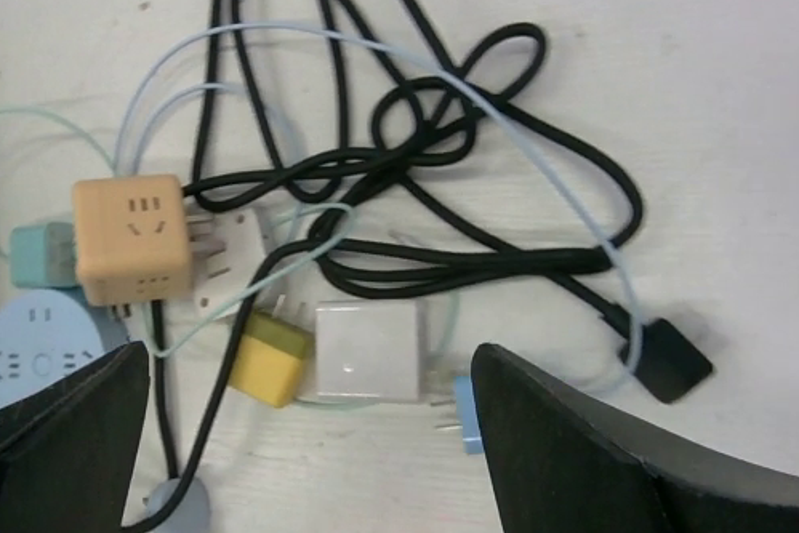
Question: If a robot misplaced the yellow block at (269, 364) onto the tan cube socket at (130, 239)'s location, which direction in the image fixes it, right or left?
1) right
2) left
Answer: 1) right

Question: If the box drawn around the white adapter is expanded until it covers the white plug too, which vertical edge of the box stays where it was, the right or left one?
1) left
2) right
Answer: 2) right

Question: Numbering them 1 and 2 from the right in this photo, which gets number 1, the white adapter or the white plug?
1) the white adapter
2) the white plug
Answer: 1) the white adapter

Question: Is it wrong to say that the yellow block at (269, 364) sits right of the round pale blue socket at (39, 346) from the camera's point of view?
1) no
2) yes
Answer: 1) no

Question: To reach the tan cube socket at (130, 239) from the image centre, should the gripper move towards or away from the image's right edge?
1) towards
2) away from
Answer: 2) away from

